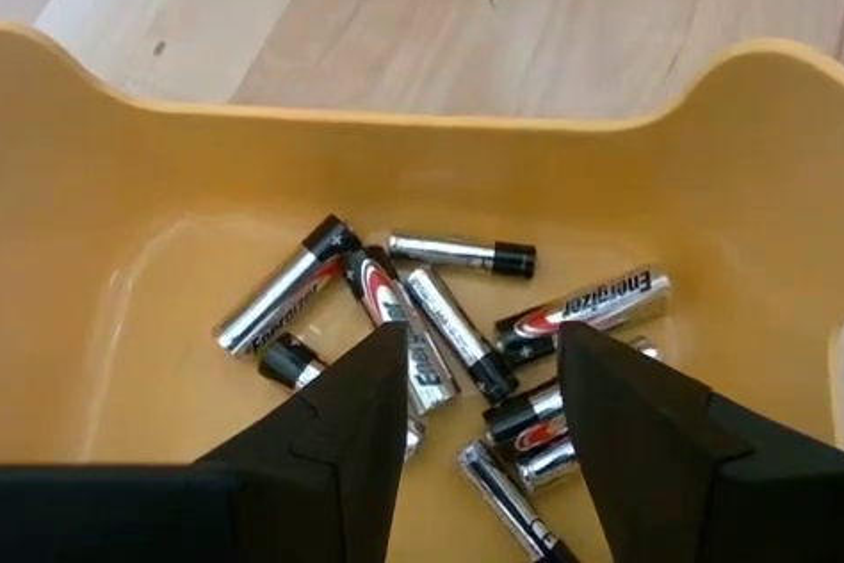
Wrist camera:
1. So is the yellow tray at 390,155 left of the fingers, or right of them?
Left.
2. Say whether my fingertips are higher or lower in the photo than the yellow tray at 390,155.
Lower.
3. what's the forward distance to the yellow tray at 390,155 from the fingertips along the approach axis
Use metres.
Around 0.058 meters.
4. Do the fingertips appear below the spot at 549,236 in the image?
Yes.
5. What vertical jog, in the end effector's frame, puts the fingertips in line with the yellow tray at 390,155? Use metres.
0.026 meters up.
